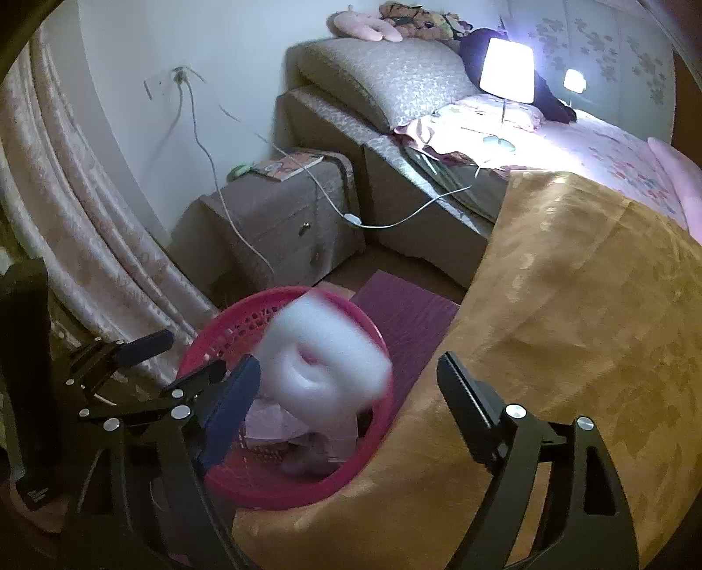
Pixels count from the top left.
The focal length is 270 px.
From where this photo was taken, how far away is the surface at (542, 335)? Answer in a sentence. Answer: In this image, the depth of the surface at (542, 335) is roughly 12.7 centimetres.
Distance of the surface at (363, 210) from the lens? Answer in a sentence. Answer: Measured from the camera, the surface at (363, 210) is 99.4 centimetres away.
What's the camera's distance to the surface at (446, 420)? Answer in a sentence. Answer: The surface at (446, 420) lies at roughly 11.4 centimetres from the camera.
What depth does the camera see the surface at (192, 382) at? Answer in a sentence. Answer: The range from the camera to the surface at (192, 382) is 12.4 centimetres.
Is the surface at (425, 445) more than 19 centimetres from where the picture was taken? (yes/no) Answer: no
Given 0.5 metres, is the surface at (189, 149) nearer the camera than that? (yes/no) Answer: no
